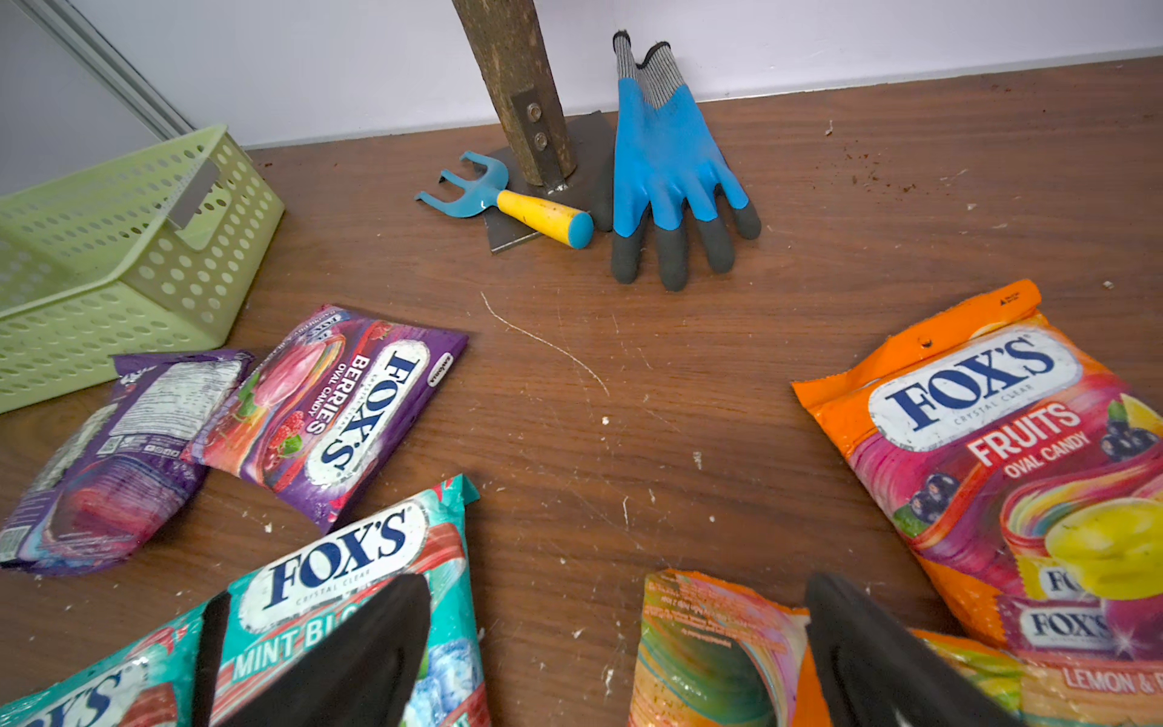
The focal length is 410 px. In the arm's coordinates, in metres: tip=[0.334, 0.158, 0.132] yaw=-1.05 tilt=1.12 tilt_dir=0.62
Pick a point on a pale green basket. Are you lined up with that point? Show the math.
Pale green basket: pixel (131, 253)
Where the gripper would land if it went straight down: (651, 643)
Offset right in the image: about -0.376 m
Offset up in the image: about 0.234 m
Image right, in the arm's axes = (cos(yaw), sin(yaw)) = (cos(-1.05), sin(-1.05)) = (0.498, -0.867)
Image up, in the arm's axes = (-sin(yaw), cos(yaw)) = (0.867, 0.498)
Move = offset right * image right + offset up * image up = -0.376 * (0.498, -0.867) + 0.234 * (0.867, 0.498) = (0.016, 0.443) m
Target = tip + move = (0.334, 0.158) + (0.016, 0.443) = (0.350, 0.601) m
Length of the move = sqrt(0.016^2 + 0.443^2) = 0.443 m
Lined up (within 0.02 m)? 0.443 >= 0.02, so no
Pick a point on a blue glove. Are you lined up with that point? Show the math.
Blue glove: pixel (668, 170)
Where the gripper would land if it went straight down: (651, 643)
Offset right in the image: about 0.037 m
Offset up in the image: about 0.294 m
Image right, in the arm's axes = (cos(yaw), sin(yaw)) = (cos(-1.05), sin(-1.05)) = (0.498, -0.867)
Image up, in the arm's axes = (-sin(yaw), cos(yaw)) = (0.867, 0.498)
Move = offset right * image right + offset up * image up = 0.037 * (0.498, -0.867) + 0.294 * (0.867, 0.498) = (0.273, 0.114) m
Target = tip + move = (0.334, 0.158) + (0.273, 0.114) = (0.607, 0.272) m
Length of the move = sqrt(0.273^2 + 0.114^2) = 0.296 m
Lined up (within 0.02 m)? 0.296 >= 0.02, so no
